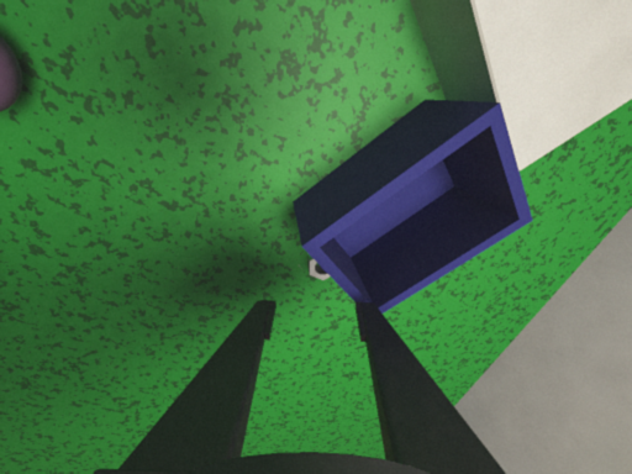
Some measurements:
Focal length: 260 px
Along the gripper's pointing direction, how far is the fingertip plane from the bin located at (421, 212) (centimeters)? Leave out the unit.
6.1
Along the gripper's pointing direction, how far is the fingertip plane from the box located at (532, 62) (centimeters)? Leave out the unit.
3.1
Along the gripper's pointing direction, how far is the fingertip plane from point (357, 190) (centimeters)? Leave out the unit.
1.7
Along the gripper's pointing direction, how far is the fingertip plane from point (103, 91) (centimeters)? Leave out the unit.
4.0
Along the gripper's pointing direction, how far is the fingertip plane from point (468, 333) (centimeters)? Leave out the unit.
8.0
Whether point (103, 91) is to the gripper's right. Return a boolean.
False
